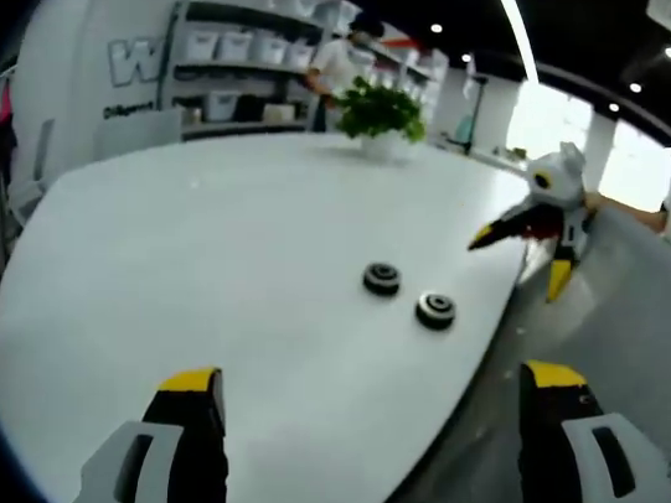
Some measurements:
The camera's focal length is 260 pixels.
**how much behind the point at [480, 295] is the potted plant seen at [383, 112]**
approx. 493 millimeters

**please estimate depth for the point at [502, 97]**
approx. 3575 millimeters

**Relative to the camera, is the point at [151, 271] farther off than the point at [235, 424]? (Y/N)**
Y

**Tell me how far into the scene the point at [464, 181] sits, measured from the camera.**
approx. 897 millimeters

